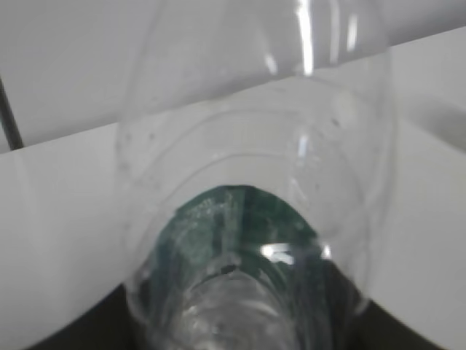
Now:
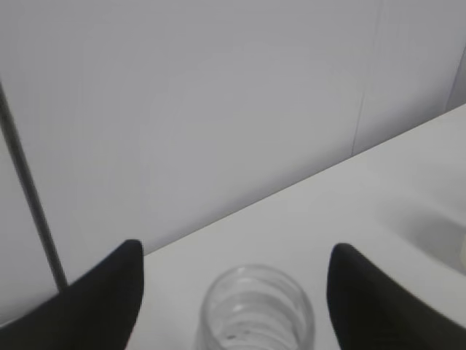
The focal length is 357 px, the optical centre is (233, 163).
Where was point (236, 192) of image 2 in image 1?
[234, 67]
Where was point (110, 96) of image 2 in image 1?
out of view
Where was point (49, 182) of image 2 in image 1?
out of view
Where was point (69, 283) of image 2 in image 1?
[26, 140]
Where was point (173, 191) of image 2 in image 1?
[159, 43]
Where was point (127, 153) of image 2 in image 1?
out of view
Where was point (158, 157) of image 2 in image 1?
out of view
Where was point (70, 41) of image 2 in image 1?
out of view
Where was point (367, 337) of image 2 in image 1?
on the gripper
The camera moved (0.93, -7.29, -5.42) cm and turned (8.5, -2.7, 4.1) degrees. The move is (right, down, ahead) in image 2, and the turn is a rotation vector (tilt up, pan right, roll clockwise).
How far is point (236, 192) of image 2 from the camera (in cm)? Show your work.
Match in image 1: (234, 67)
Lens distortion: small
With the camera's turn undone = (234, 67) rotated by (-8.5, 2.7, -4.1) degrees = (246, 121)
Parallax in y = 121 - 192 = -71 px
Pixels from centre = 121 - 163 = -42 px
Depth = (focal length × move down - pixels from centre × move ahead) / parallax = (357 × (-7.29) - (-42) × (-5.42)) / (-71) = (-2602.53 - 227.64) / (-71) = -2830.17 / (-71) = 39.9 cm
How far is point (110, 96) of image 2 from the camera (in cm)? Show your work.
Match in image 1: out of view, so can't triangulate
Depth by eye ≈ 26.2 cm
